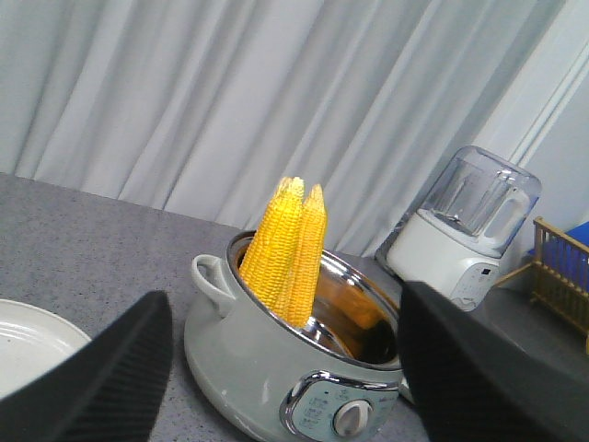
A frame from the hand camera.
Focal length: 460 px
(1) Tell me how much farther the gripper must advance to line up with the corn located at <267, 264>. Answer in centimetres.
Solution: 31.3 centimetres along the approach axis.
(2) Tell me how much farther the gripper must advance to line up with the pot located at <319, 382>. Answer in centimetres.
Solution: 21.6 centimetres along the approach axis.
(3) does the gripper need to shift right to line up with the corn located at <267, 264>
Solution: no
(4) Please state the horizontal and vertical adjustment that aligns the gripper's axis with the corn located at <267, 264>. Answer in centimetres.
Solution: You'd move 1.1 centimetres left and 16.1 centimetres down.
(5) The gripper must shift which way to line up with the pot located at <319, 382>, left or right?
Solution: Should be right.
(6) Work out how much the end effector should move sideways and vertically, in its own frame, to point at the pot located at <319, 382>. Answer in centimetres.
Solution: The gripper should go 3.6 centimetres right and 22.4 centimetres down.
